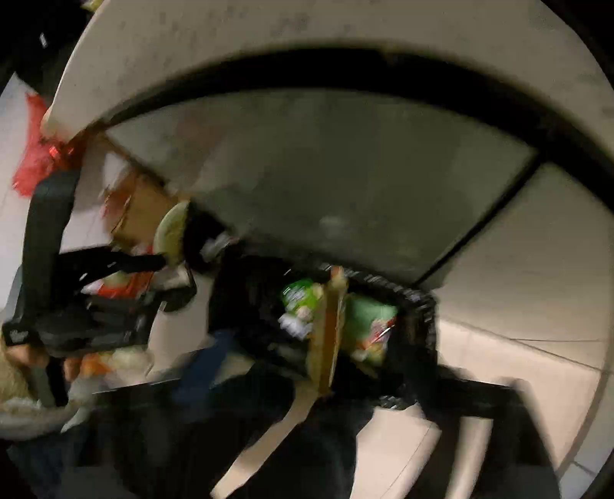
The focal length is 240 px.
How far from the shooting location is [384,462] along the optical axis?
0.353 metres

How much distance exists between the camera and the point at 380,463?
0.354 m
